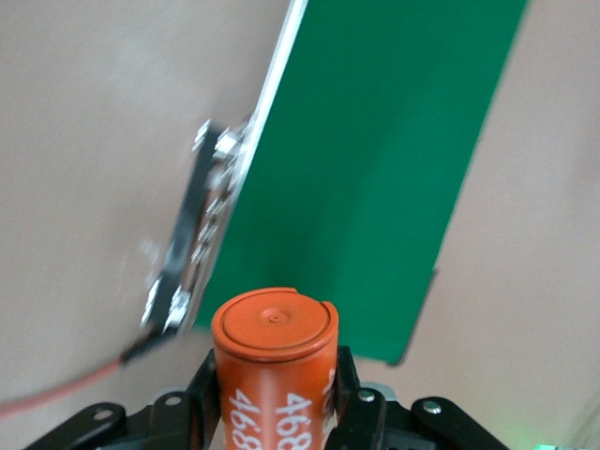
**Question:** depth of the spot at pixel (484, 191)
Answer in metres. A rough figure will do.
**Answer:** 0.35 metres

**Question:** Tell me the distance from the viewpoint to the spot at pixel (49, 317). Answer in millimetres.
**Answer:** 244 millimetres

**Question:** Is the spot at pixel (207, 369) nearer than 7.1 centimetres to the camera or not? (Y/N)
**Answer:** N

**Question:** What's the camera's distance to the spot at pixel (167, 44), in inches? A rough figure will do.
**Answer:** 10 inches

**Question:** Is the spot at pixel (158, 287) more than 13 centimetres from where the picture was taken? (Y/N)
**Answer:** Y

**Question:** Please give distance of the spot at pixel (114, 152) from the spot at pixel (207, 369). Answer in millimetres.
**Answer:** 173 millimetres

